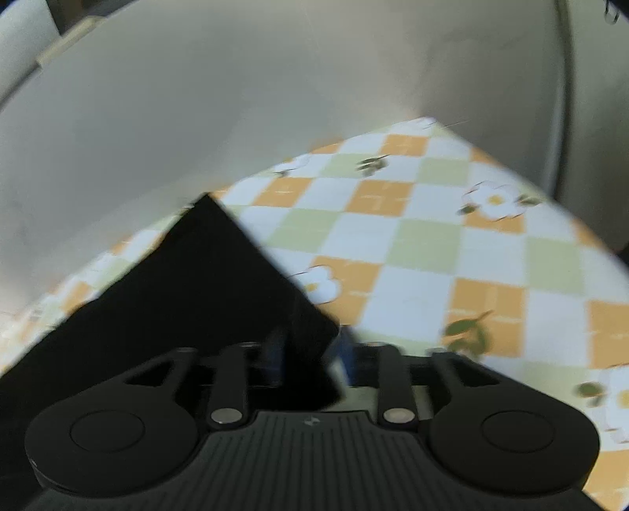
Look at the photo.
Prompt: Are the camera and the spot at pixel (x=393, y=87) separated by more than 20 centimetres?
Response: Yep

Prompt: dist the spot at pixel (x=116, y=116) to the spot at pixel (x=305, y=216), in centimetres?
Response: 25.8

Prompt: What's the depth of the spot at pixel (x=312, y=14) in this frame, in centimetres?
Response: 25.4

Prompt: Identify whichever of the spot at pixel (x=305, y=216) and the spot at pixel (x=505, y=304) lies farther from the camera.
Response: spot at pixel (x=305, y=216)

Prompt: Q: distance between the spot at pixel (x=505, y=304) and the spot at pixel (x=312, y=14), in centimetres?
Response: 35.2

